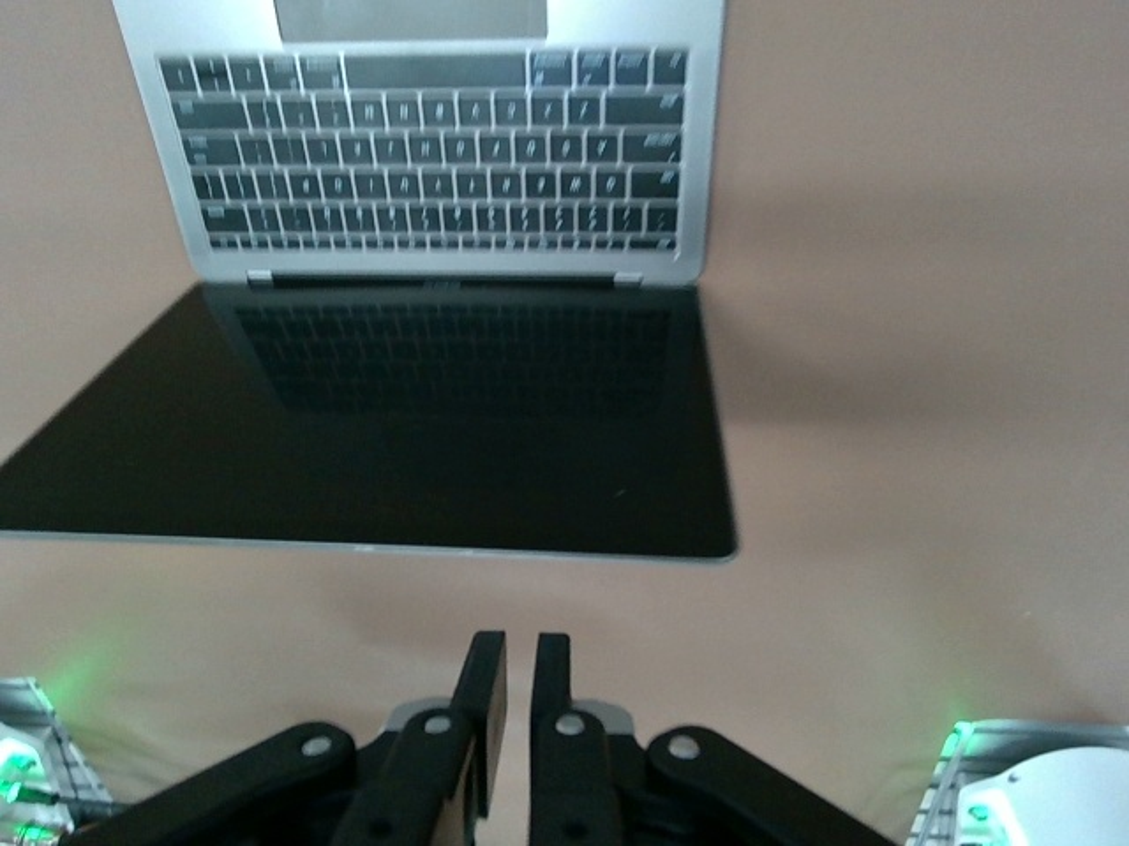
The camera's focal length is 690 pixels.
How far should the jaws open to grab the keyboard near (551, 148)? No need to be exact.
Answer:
98 mm.
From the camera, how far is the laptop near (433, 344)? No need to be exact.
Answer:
350 mm.
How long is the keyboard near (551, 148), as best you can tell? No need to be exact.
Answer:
271 mm.
